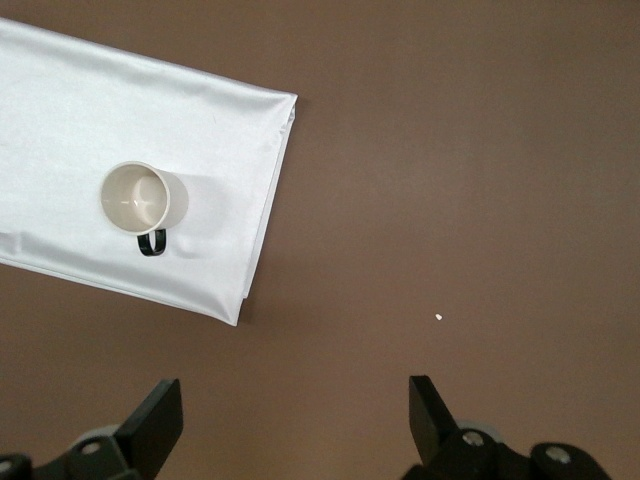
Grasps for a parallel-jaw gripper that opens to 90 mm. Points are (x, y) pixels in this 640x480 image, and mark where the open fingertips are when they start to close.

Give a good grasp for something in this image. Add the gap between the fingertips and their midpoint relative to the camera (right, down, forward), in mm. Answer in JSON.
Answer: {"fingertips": [[157, 215], [177, 228]], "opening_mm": 33, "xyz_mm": [-212, -27, 528]}

